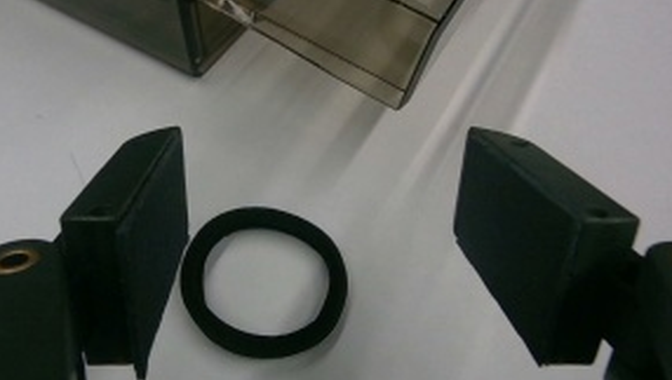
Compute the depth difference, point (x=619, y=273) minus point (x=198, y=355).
-5.9 cm

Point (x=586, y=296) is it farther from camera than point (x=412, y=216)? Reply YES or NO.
NO

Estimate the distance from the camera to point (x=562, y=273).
7.7 cm

